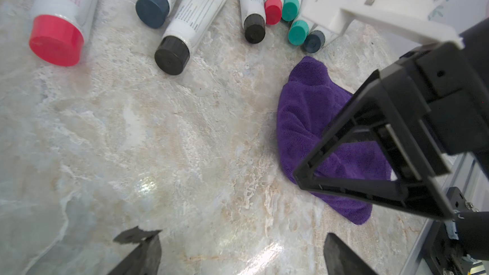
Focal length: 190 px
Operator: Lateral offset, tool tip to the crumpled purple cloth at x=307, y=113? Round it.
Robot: It comes to 8 centimetres to the right.
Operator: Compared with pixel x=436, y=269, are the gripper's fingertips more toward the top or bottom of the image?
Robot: The gripper's fingertips are nearer the top of the image than pixel x=436, y=269.
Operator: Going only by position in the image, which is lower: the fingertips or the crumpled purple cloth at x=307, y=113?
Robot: In the image, the fingertips appear lower than the crumpled purple cloth at x=307, y=113.
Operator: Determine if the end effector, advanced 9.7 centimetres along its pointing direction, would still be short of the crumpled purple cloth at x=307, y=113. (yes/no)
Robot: Yes.
